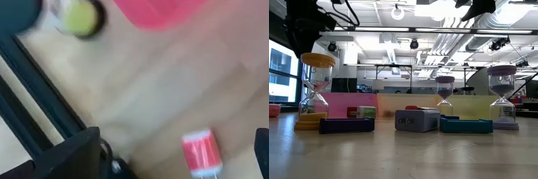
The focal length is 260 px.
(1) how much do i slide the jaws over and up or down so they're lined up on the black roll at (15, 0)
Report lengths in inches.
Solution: left 4.2 inches, up 2.3 inches
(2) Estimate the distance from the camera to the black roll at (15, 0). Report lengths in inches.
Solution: approx. 7.0 inches
